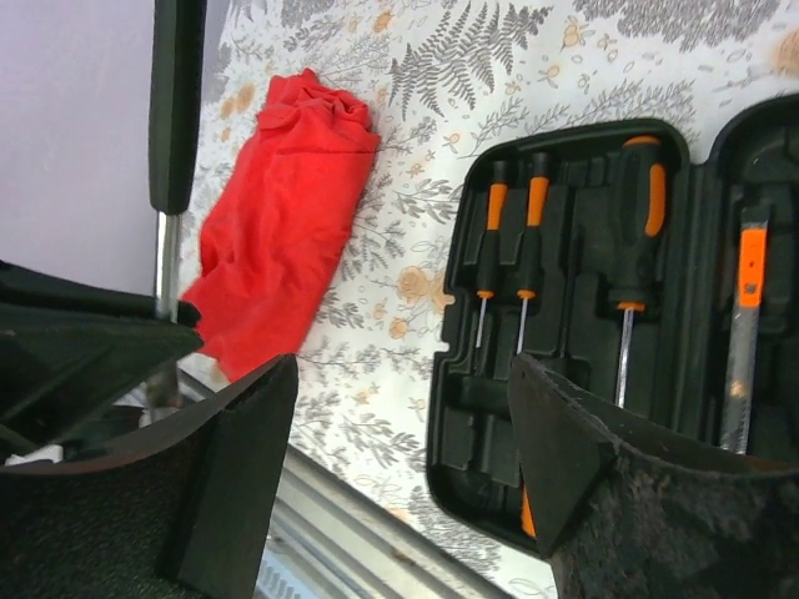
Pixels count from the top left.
(1) To push the red cloth at column 279, row 225 out of the shot without it ever being centred, should the camera turn left or right?
A: left
B: right
Solution: B
(2) For a person standing where the camera is and facing the same way, which hand, left or right, is farther from the tool case at column 750, row 171?
A: left
B: right
Solution: A
(3) If the tool case at column 750, row 171 were pushed sideways toward the image's nearest edge, would it go left or right?
A: left
B: right
Solution: B
